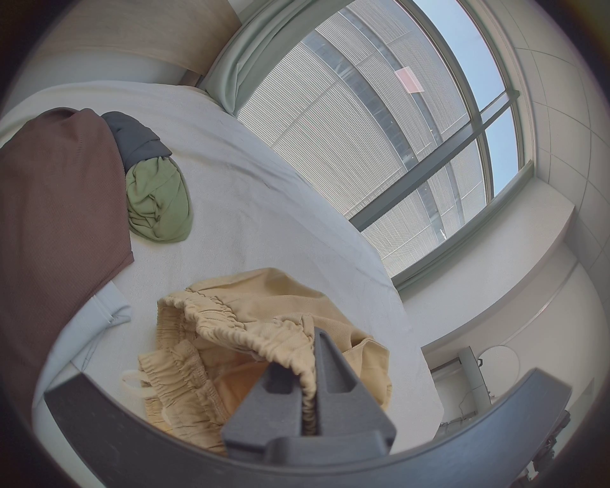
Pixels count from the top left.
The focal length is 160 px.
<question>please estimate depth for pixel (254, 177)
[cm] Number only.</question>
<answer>47.5</answer>
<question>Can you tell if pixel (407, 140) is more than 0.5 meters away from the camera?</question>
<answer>Yes.</answer>
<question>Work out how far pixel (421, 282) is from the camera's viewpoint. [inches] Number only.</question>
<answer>66.8</answer>
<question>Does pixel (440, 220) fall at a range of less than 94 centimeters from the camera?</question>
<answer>No.</answer>
